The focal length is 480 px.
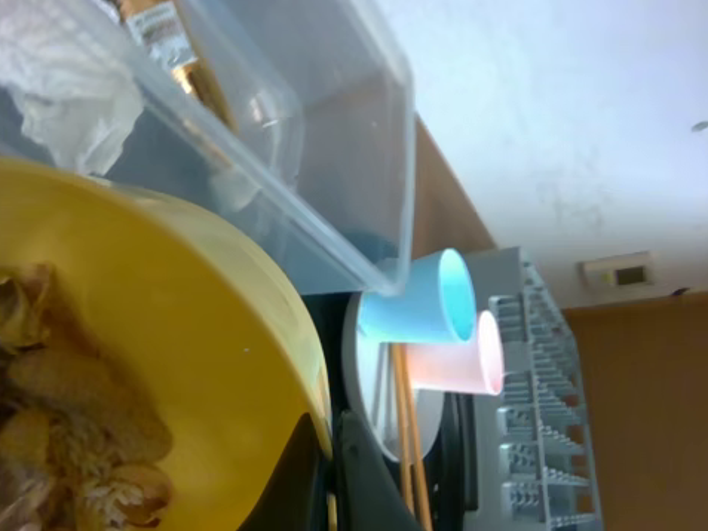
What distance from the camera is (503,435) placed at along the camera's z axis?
553 millimetres

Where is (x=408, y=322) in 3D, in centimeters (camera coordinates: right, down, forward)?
(4.3, 4.5, 38.3)

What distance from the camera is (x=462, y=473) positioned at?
0.54m

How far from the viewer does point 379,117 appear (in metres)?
0.33

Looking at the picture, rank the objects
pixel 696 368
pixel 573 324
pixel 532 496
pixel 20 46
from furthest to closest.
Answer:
pixel 573 324, pixel 696 368, pixel 532 496, pixel 20 46

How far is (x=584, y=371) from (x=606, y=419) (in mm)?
112

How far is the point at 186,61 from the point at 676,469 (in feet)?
3.77

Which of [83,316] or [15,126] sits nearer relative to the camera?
[83,316]

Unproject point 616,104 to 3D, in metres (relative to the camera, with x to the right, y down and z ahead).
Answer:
(0.346, -0.212, 0.645)

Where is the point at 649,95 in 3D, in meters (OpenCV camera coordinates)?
(0.379, -0.219, 0.630)

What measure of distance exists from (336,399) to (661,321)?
3.351 feet

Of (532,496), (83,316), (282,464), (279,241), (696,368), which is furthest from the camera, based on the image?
(696,368)

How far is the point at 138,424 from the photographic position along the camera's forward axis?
0.12 meters

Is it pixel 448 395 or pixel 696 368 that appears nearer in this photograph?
pixel 448 395

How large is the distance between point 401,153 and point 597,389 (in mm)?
1009

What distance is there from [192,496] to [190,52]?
21.8cm

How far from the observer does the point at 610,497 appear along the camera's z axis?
99.5cm

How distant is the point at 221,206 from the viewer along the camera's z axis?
0.20 metres

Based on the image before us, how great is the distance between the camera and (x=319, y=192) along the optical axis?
0.33 m

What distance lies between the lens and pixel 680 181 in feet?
2.53

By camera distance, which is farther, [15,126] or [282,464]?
[15,126]

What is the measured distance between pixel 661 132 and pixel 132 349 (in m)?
0.77

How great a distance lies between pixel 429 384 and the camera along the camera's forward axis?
45.8 centimetres
